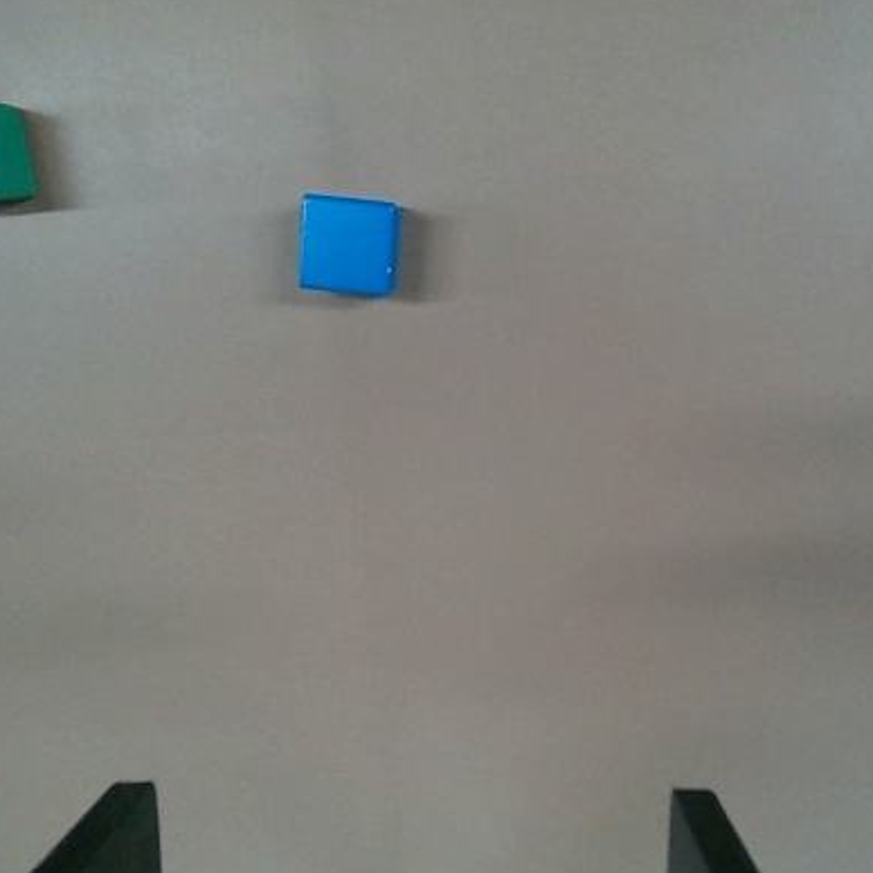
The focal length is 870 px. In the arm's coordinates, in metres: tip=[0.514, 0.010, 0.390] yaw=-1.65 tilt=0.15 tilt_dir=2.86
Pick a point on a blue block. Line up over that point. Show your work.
Blue block: pixel (347, 232)
Going straight down, the gripper lands at: (474, 429)
Error right in the picture ≈ -0.064 m
Error up in the picture ≈ 0.115 m
Picture right, in the arm's axes = (cos(yaw), sin(yaw)) = (cos(-1.65), sin(-1.65)) = (-0.079, -0.997)
Picture up, in the arm's axes = (-sin(yaw), cos(yaw)) = (0.997, -0.079)
Move = error right × picture right + error up × picture up = -0.064 × (-0.079, -0.997) + 0.115 × (0.997, -0.079) = (0.120, 0.055) m
Target = tip + move = (0.514, 0.010) + (0.120, 0.055) = (0.634, 0.065) m
Length of the move = √(0.120² + 0.055²) = 0.132 m
Lined up before the move (within 0.02 m)? 0.132 ≥ 0.02, so no
